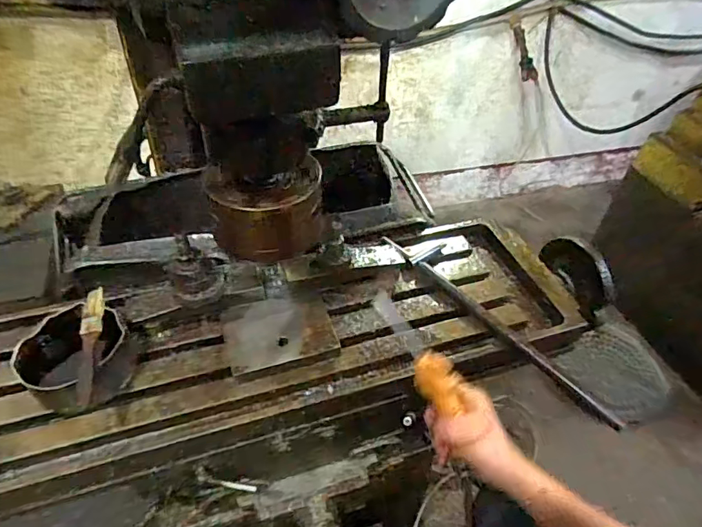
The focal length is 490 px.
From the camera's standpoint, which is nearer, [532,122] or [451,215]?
[532,122]

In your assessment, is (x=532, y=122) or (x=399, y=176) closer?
(x=399, y=176)

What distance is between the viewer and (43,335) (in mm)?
548

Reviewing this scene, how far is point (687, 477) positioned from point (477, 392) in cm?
145.3

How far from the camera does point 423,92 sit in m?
1.867

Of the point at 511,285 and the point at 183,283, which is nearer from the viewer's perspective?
the point at 183,283

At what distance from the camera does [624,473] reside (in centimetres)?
160.8

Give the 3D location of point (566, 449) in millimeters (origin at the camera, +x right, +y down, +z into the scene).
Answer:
(739, 635, 1680)

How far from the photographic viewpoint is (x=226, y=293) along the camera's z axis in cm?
62.3

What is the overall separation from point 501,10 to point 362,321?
4.728 ft

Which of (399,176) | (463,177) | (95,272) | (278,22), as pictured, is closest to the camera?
(278,22)

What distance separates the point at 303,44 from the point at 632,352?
1.740 meters

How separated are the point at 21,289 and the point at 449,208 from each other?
1.751 metres

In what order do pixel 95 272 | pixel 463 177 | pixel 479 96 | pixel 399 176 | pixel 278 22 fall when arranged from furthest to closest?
pixel 463 177
pixel 479 96
pixel 399 176
pixel 95 272
pixel 278 22

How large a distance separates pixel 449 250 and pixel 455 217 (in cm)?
177.2

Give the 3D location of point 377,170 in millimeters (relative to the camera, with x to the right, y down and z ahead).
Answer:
(48, -169, 895)

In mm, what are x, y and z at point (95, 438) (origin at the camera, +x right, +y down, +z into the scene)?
(-273, 186, 524)

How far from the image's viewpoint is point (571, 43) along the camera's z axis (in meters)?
1.894

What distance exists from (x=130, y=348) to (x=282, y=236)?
24.3cm

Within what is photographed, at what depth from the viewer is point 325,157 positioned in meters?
0.868

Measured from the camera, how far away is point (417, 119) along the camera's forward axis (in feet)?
6.398

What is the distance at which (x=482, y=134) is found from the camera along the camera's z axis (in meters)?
2.102

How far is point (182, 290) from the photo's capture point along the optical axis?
0.576m
